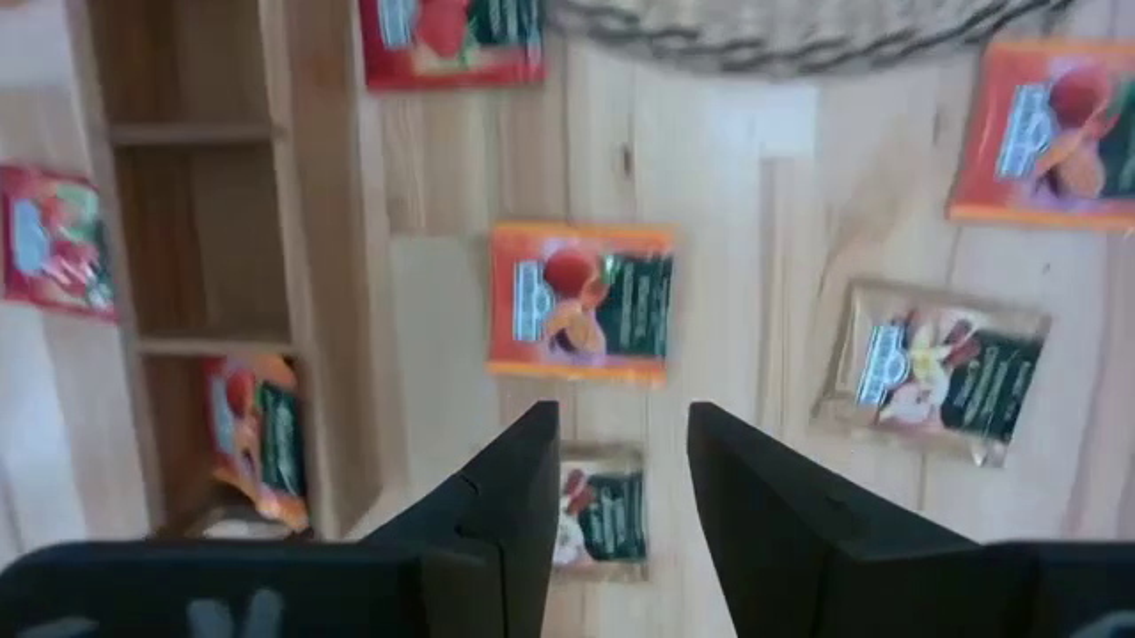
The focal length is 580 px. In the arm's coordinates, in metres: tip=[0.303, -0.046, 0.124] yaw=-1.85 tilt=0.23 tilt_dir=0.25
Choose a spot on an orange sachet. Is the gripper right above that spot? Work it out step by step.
Orange sachet: at (582, 303)
Where the gripper would land: (631, 313)
Gap right in the picture: about -0.020 m
Gap up in the picture: about 0.004 m
Picture right, in the arm's axes = (cos(yaw), sin(yaw)) = (cos(-1.85), sin(-1.85)) = (-0.276, -0.961)
Picture up, in the arm's axes = (-sin(yaw), cos(yaw)) = (0.961, -0.276)
Move = gap right * picture right + gap up * picture up = -0.020 * (-0.276, -0.961) + 0.004 * (0.961, -0.276) = (0.009, 0.018) m
New position = tip + move = (0.303, -0.046) + (0.009, 0.018) = (0.312, -0.028) m
Distance to move = sqrt(0.009^2 + 0.018^2) = 0.02012 m
Lined up (within 0.02 m)? 0.02012 >= 0.02, so no
